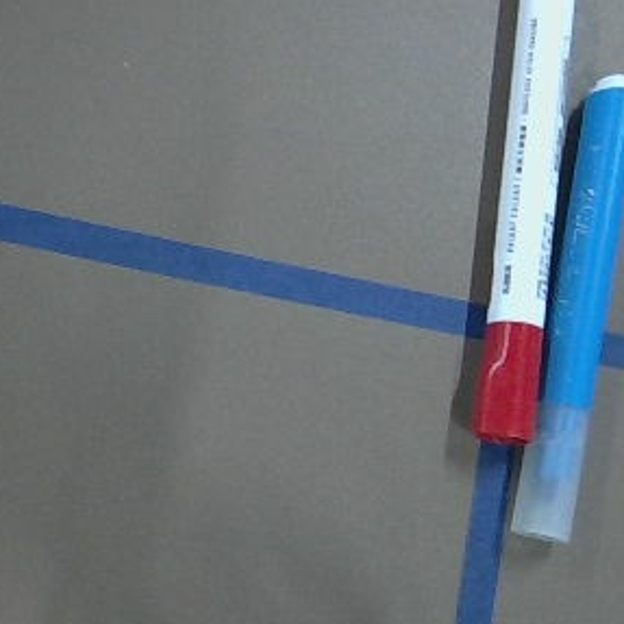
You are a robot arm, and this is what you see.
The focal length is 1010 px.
(1) Let's figure out how wide the red cap at <509, 381> is. (in millimeters)
Solution: 15 mm.
(2) Please tell me how long the red cap at <509, 381> is.
A) 32 mm B) 237 mm C) 122 mm D) 62 mm
Solution: A) 32 mm
(3) Estimate the real-world distance between the red cap at <509, 381> and the blue pen at <546, 490>.
A) 30 mm B) 55 mm
Solution: A) 30 mm
(4) Distance of the red cap at <509, 381> from the lens?
A) 158 mm B) 268 mm
Solution: B) 268 mm
